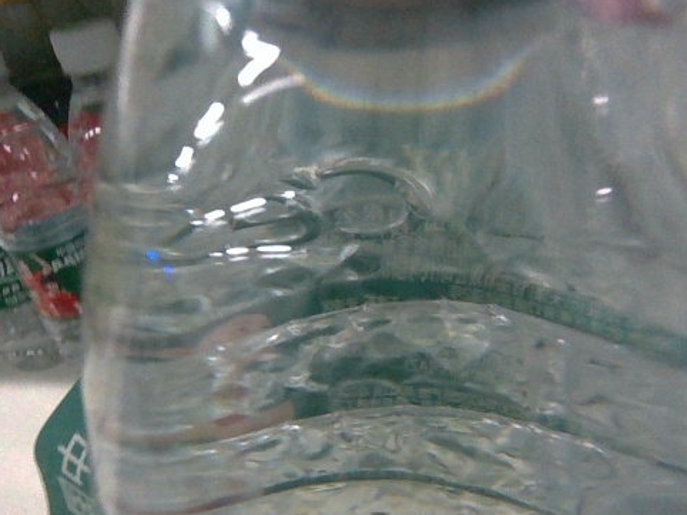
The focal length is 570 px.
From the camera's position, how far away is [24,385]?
40.1cm

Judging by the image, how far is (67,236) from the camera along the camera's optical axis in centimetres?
33.1

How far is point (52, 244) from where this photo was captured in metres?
0.328

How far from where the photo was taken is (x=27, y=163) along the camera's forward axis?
0.308 metres

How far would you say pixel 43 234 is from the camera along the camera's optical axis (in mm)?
325

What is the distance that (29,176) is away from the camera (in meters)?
0.310

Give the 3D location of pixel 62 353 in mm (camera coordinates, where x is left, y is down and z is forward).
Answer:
(196, 66, 385)

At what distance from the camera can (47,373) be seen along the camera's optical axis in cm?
40.9

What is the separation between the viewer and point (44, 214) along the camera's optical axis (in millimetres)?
320
